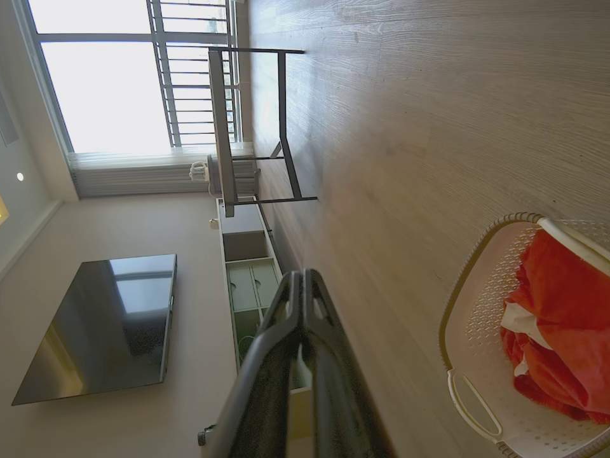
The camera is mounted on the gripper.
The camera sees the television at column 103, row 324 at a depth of 1.83 m.
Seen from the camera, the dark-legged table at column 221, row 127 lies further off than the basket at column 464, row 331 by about 0.82 m.
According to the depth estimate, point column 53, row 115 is 2.94 m from the camera.
